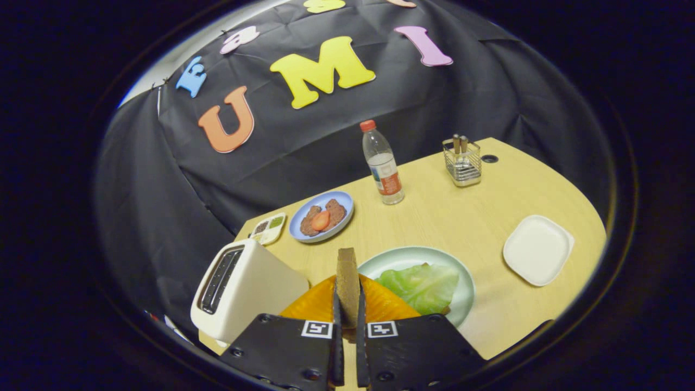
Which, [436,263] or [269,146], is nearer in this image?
[436,263]

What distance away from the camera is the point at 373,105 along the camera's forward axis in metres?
0.59

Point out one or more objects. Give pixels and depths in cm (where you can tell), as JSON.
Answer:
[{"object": "small sauce dish", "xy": [268, 228], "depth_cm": 55.8}, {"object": "water bottle", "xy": [383, 165]}, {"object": "white square tray", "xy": [537, 250]}, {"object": "pale green plate", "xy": [404, 256], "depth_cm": 28.7}, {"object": "white toaster", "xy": [244, 290], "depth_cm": 15.3}, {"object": "leafy greens", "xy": [421, 287], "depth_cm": 20.6}]

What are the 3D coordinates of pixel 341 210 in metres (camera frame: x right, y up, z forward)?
(-0.031, -0.038, 0.477)

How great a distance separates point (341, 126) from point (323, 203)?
362 mm

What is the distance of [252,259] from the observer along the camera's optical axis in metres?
0.20

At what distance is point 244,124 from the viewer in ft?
1.96

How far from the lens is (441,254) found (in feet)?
0.82

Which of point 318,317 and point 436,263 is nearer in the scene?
point 318,317

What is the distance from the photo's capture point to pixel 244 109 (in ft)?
1.84

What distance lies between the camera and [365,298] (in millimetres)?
99

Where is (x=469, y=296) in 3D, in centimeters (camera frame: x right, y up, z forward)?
(17.1, -16.4, 16.8)

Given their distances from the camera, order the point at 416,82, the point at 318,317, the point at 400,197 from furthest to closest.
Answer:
the point at 416,82
the point at 400,197
the point at 318,317

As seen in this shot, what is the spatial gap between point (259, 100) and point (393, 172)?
0.66 meters

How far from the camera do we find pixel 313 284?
0.32 metres

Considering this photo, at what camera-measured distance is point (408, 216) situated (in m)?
0.40

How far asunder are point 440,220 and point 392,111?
1.717 feet

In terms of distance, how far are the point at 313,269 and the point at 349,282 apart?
279 mm
